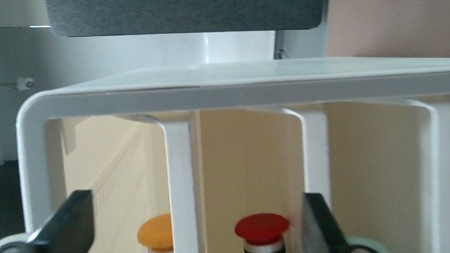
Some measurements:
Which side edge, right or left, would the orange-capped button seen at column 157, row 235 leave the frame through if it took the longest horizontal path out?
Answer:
Right
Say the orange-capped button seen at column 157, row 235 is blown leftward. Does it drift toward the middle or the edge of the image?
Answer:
The edge
